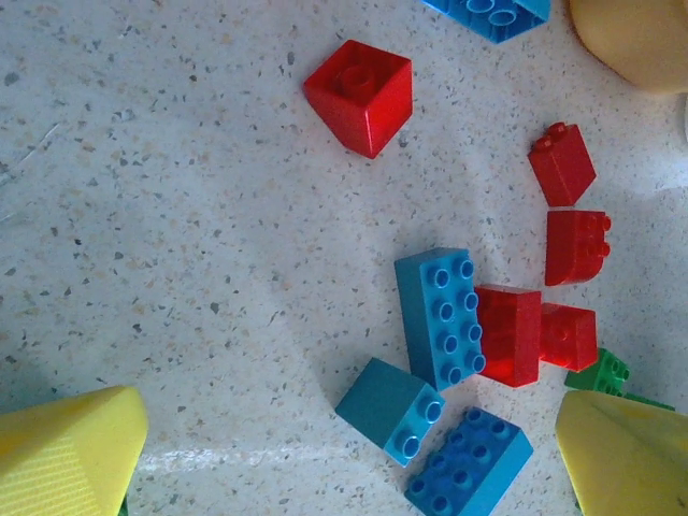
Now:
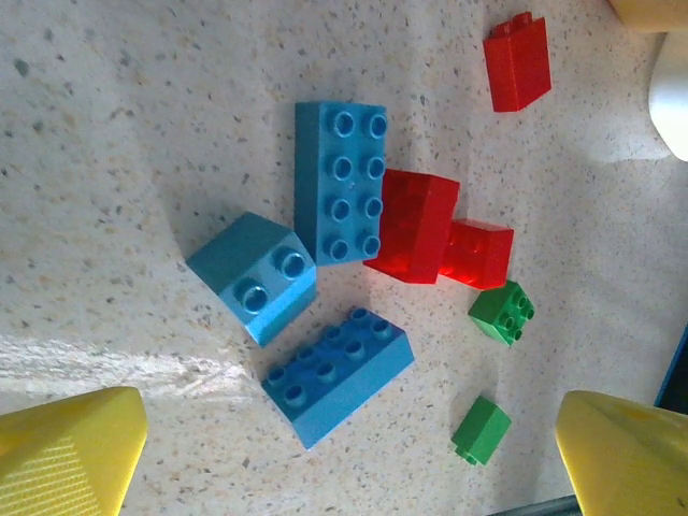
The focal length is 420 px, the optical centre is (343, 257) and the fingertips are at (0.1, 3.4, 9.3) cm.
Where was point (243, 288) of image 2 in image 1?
[401, 439]
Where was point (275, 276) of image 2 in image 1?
[421, 422]
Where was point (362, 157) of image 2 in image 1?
[458, 294]
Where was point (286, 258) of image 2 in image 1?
[427, 407]
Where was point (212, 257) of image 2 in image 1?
[357, 406]
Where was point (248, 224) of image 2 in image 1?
[378, 370]
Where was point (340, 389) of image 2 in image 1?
[478, 494]
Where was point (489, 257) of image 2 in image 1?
[578, 342]
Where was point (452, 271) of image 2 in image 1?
[544, 355]
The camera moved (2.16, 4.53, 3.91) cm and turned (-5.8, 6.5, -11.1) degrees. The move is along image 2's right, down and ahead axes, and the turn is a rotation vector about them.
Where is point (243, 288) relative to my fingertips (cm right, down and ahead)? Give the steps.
Match in image 1: (401, 439)
Lens distortion: small
Without the rotation = (401, 439) rotated by (5.8, -6.5, 11.1) degrees = (321, 393)
Disparity in y = 393 - 288 = 105 px
Pixels from centre = 393 - 257 = 136 px
Depth = (focal length × move down - pixels from centre × move ahead) / disparity = (420 × 4.53 - 136 × 3.91) / 105 = (1902.6 - 531.76) / 105 = 1370.84 / 105 = 13.1 cm
Right of the camera = (x - centre x) × depth / focal length = (243 - 343) × 13.1 / 420 = -3.1 cm
Down from the camera = (y - centre y) × depth / focal length = (288 - 257) × 13.1 / 420 = 1.0 cm
Offset = (right, down, depth) - fingertips = (-3.1, 1.0, 13.1) - (0.1, 3.4, 9.3) = (-3.2, -2.4, 3.8) cm
Between the fingers? no
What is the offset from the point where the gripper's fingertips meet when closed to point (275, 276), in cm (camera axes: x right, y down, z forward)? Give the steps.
Match in image 1: (421, 422)
Lens distortion: small
Without the rotation = (421, 422) rotated by (5.8, -6.5, 11.1) degrees = (343, 380)
Disparity in y = 380 - 276 = 104 px
Pixels from centre = 380 - 257 = 123 px
Depth = (focal length × move down - pixels from centre × move ahead) / disparity = (420 × 4.53 - 123 × 3.91) / 104 = (1902.6 - 480.93) / 104 = 1421.67 / 104 = 13.7 cm
Right of the camera = (x - centre x) × depth / focal length = (275 - 343) × 13.7 / 420 = -2.2 cm
Down from the camera = (y - centre y) × depth / focal length = (276 - 257) × 13.7 / 420 = 0.6 cm
Offset = (right, down, depth) - fingertips = (-2.2, 0.6, 13.7) - (0.1, 3.4, 9.3) = (-2.3, -2.8, 4.4) cm
Between the fingers? no
